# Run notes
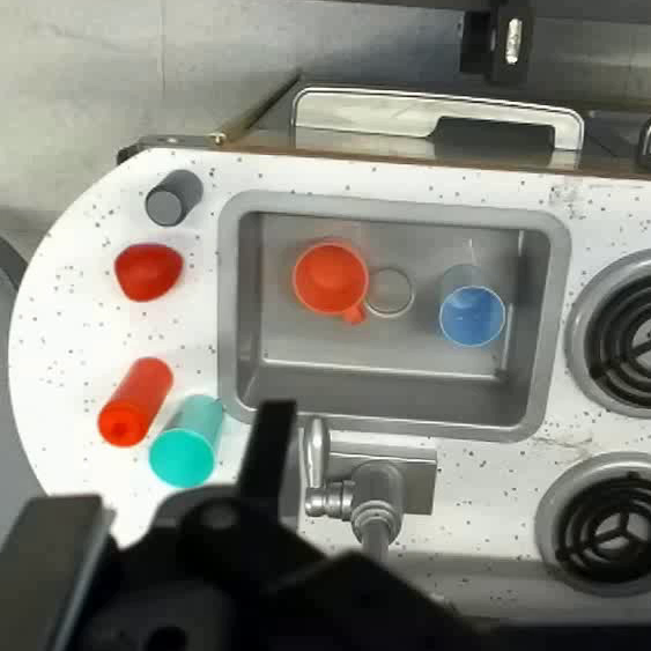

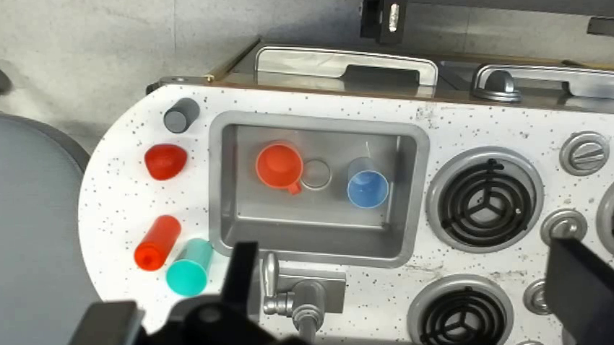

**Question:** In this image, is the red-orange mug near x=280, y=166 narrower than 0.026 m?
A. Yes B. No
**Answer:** B

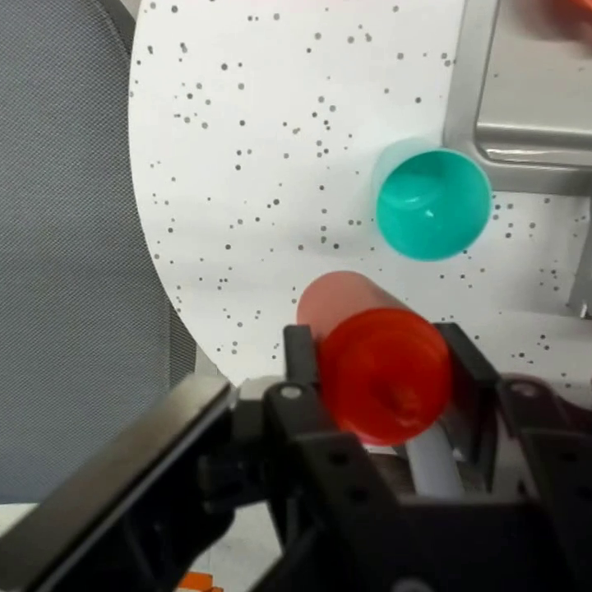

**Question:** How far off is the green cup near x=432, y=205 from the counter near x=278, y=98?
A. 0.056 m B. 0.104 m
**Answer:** B

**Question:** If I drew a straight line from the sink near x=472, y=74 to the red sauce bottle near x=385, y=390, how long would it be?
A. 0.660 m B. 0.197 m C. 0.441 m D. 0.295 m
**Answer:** B

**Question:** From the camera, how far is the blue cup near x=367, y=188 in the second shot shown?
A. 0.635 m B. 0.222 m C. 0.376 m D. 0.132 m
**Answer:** A

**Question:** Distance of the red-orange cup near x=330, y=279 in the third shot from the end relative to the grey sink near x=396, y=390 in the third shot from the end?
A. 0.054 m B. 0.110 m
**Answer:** B

